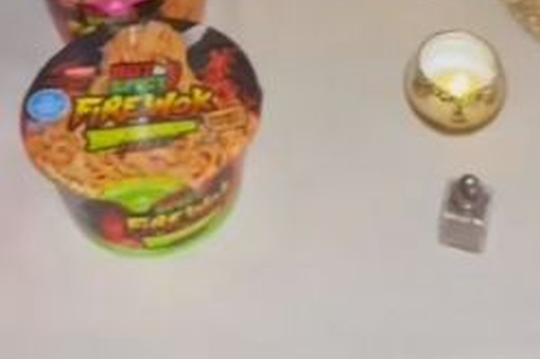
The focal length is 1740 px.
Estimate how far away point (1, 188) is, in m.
1.099
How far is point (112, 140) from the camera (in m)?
1.044
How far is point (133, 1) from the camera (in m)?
1.116
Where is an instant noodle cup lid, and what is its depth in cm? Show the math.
Position in the image: (142, 112)
Edge pixels: (22, 133), (260, 90)
Size in the image = √((260 - 22)² + (133 - 90)²) = 242 px
Actual size ≈ 14.7 cm
Distance = focal length · actual size / size in the image = 1740 · 14.7 / 242 = 105.7 cm
